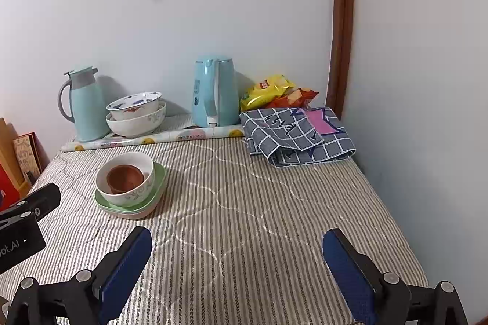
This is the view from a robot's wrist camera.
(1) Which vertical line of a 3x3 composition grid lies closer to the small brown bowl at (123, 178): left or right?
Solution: left
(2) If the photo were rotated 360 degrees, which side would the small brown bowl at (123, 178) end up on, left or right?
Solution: left
